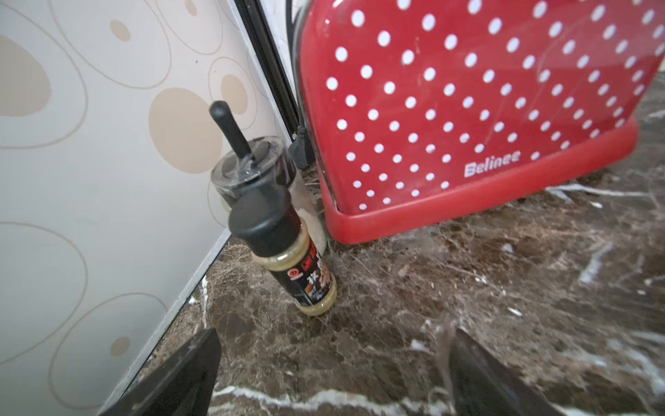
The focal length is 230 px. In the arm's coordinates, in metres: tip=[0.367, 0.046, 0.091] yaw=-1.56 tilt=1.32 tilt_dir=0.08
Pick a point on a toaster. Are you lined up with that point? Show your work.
Toaster: at (468, 107)
Spot straight below the gripper: (364, 393)
Offset right in the image ≈ 0.098 m
Offset up in the image ≈ 0.117 m
Image right, in the arm's axes = (cos(yaw), sin(yaw)) = (cos(-1.56), sin(-1.56)) = (0.011, -1.000)
Image up, in the arm's axes = (-sin(yaw), cos(yaw)) = (1.000, 0.011)
Move = offset right × image right + offset up × image up = 0.098 × (0.011, -1.000) + 0.117 × (1.000, 0.011) = (0.118, -0.097) m
Target = tip + move = (0.367, 0.046) + (0.118, -0.097) = (0.485, -0.051) m
Distance to move = √(0.118² + (-0.097)²) = 0.153 m
Lined up (within 0.02 m)? 0.153 ≥ 0.02, so no
